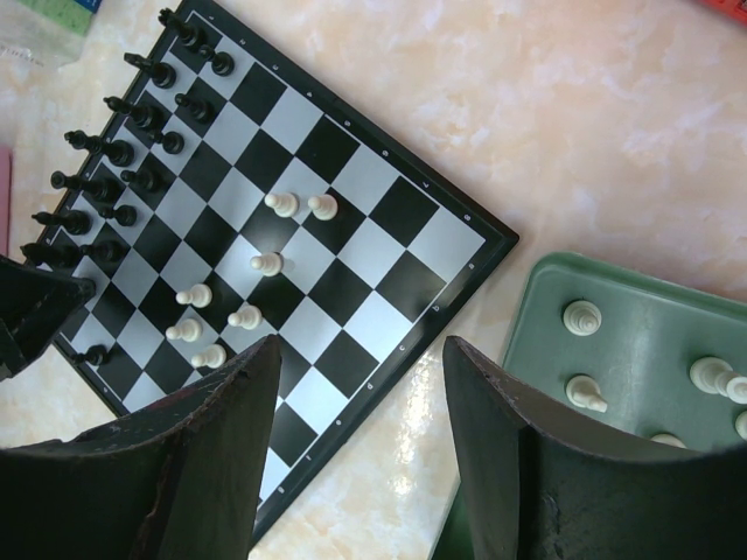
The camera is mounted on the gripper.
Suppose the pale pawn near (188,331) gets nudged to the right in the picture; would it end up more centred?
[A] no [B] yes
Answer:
[B] yes
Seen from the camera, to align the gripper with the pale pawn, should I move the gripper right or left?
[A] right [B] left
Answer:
[B] left
